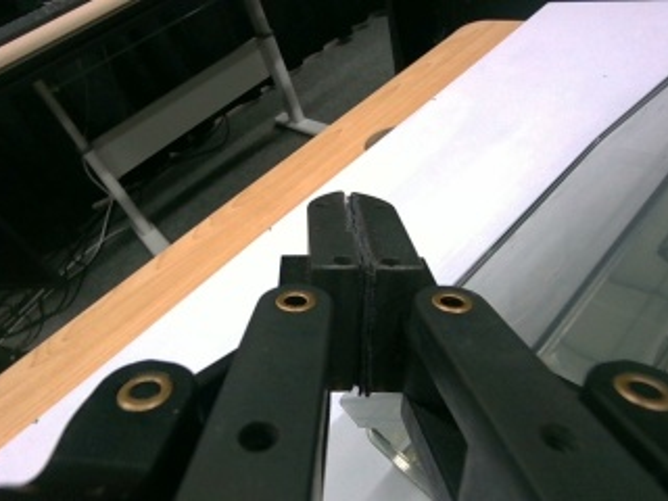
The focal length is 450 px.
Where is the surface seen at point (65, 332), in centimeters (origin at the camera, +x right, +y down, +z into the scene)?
(-22.3, 6.8, 36.6)

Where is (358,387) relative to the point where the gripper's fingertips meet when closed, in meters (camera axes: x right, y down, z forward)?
(-0.001, 0.026, -0.020)

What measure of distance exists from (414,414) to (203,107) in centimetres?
176.6

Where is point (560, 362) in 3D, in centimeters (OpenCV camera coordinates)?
(10.2, 5.1, 20.8)

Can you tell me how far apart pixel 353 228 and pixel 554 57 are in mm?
400

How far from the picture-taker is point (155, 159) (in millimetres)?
1996

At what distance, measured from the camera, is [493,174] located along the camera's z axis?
32.2 centimetres

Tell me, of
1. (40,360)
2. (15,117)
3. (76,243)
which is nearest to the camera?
(40,360)

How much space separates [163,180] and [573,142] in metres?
1.903

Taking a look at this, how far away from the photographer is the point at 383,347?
88mm

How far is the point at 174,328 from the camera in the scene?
304 mm

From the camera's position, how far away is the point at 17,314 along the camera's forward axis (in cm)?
157.9

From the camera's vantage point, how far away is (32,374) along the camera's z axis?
1.115ft

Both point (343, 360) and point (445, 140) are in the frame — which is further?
point (445, 140)

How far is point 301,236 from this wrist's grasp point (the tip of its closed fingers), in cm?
22.4

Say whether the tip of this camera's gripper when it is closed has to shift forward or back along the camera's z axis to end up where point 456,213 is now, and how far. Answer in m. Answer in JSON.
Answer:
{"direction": "forward", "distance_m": 0.193}

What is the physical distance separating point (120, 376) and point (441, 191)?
0.289 metres

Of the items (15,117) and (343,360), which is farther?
(15,117)

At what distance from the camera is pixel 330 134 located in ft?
1.544

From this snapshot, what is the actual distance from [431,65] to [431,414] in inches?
19.86

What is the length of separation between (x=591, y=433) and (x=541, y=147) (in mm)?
313

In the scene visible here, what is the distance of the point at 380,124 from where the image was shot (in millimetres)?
455

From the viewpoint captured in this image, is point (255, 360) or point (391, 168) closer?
point (255, 360)

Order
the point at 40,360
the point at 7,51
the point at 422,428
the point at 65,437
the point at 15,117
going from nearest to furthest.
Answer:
the point at 65,437 → the point at 422,428 → the point at 40,360 → the point at 7,51 → the point at 15,117

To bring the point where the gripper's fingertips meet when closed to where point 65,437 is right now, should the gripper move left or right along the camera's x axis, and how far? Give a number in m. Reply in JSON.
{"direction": "left", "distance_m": 0.037}

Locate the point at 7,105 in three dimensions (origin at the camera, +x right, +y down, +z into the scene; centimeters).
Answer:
(-112.3, -49.9, 150.3)

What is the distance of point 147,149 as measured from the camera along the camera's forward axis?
1.584m
